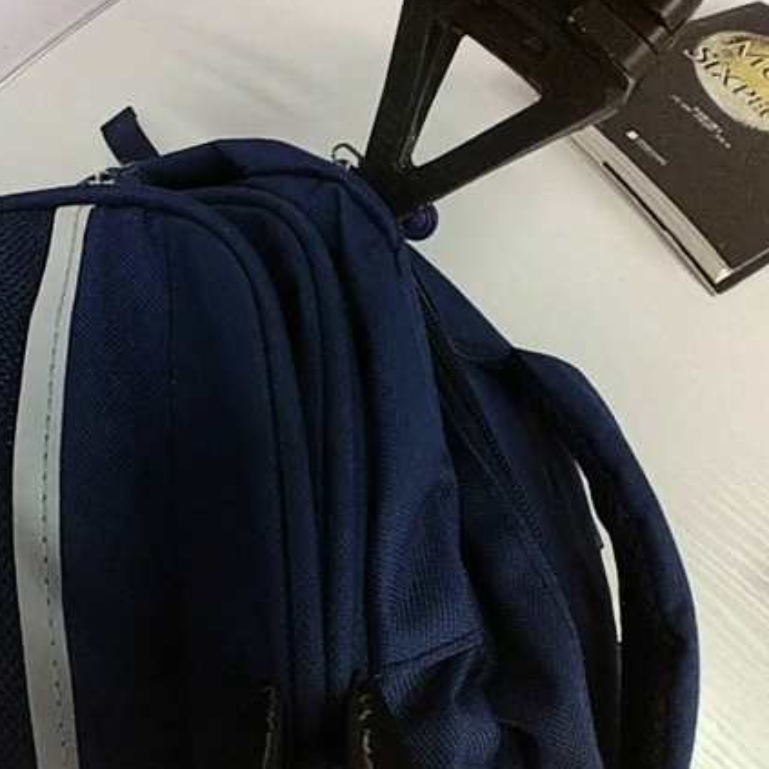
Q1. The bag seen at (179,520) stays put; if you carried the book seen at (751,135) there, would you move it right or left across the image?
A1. Left

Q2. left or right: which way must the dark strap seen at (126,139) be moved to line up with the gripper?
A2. Right

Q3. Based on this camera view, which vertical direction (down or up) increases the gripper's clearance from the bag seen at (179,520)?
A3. Down

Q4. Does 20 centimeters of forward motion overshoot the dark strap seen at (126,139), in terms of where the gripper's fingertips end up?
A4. No

